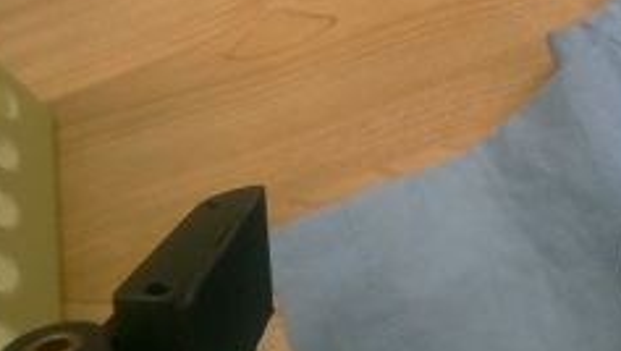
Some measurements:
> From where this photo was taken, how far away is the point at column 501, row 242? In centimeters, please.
11.6 centimeters.
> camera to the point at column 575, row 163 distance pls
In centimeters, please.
11.5 centimeters.
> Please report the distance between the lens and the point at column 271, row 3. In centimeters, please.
16.7 centimeters.
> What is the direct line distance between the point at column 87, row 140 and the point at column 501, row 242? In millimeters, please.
112 millimeters.
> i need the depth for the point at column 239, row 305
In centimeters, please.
8.4 centimeters.
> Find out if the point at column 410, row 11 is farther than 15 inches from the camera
No.
